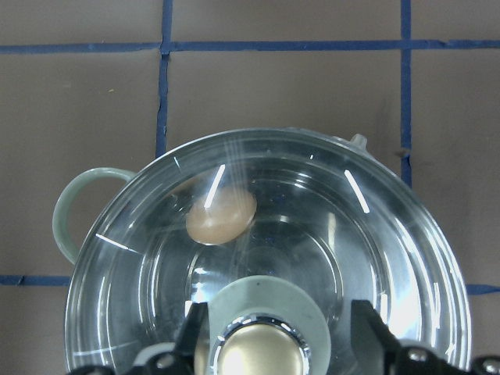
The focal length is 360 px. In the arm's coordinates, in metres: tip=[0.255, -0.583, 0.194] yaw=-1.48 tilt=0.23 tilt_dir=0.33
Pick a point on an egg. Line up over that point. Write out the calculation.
Egg: pixel (237, 203)
Spot straight below the gripper: (279, 320)
Error right in the picture ≈ -0.029 m
Error up in the picture ≈ 0.061 m
Picture right, in the arm's axes = (cos(yaw), sin(yaw)) = (cos(-1.48), sin(-1.48)) = (0.091, -0.996)
Picture up, in the arm's axes = (-sin(yaw), cos(yaw)) = (0.996, 0.091)
Move = error right × picture right + error up × picture up = -0.029 × (0.091, -0.996) + 0.061 × (0.996, 0.091) = (0.058, 0.034) m
Goal = tip + move = (0.255, -0.583) + (0.058, 0.034) = (0.313, -0.549) m
Distance to move = √(0.058² + 0.034²) = 0.067 m
Lined up before the move (within 0.02 m)? 0.067 ≥ 0.02, so no
